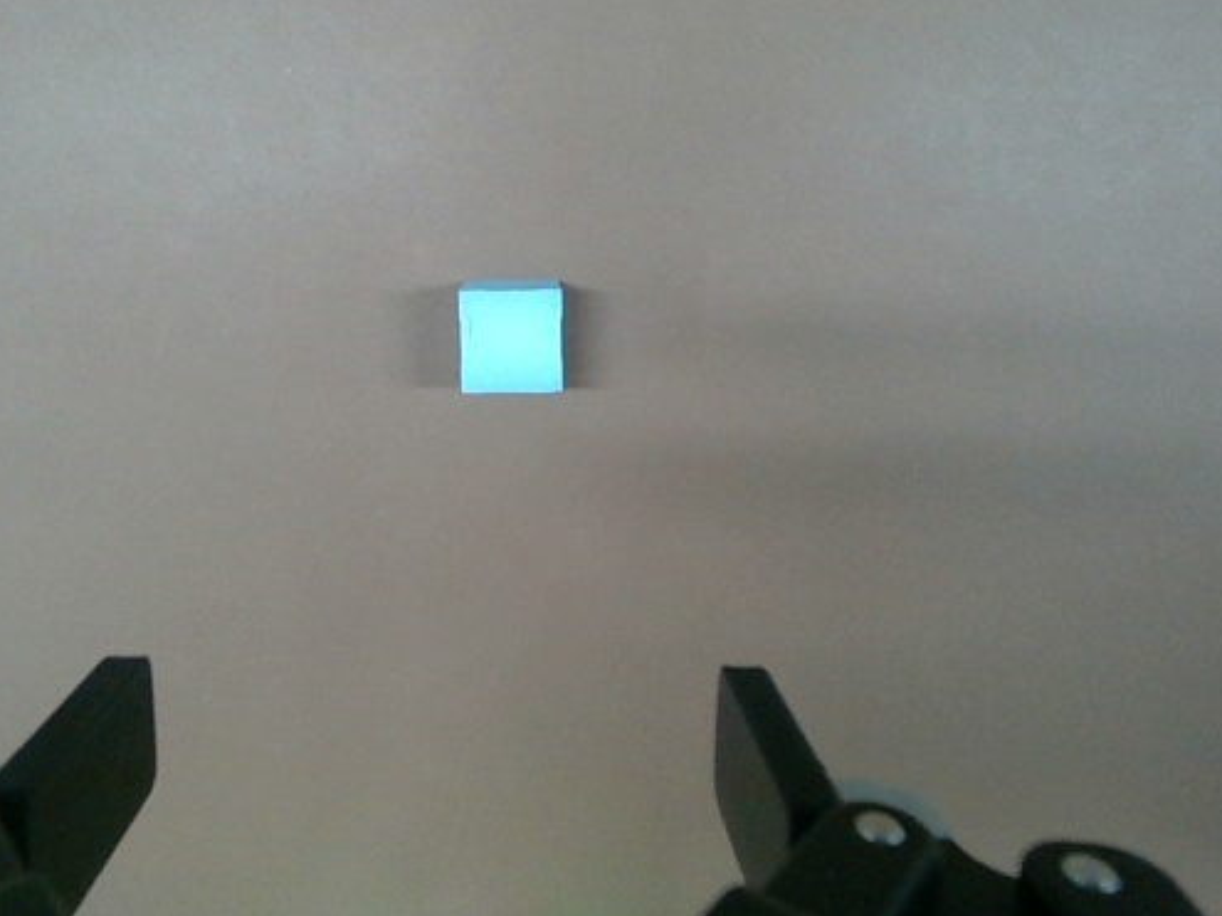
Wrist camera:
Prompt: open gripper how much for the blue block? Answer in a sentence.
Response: Measured across, the blue block comes to 5.9cm.

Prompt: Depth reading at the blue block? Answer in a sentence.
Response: The z-distance from the camera to the blue block is 56.1cm.

